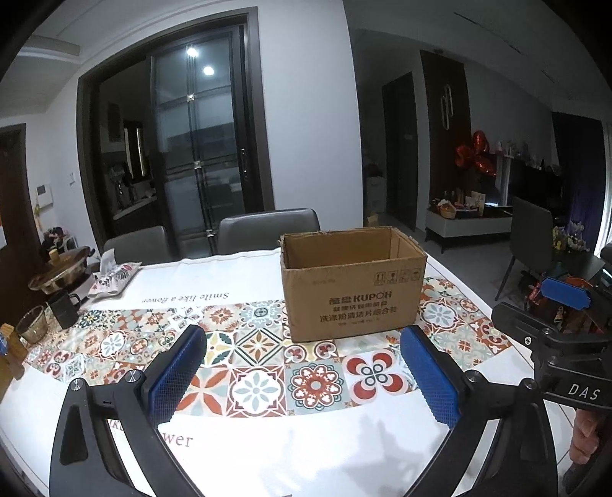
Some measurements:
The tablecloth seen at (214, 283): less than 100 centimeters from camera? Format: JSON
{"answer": true}
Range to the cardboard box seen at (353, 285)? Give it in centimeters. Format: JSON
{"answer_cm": 35.1}
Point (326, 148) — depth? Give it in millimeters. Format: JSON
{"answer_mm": 1377}
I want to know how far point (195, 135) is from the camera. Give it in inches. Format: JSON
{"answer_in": 52.5}
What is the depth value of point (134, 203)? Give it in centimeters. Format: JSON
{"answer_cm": 248.9}
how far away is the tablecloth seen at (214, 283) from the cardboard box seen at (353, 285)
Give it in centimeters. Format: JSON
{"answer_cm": 42.6}
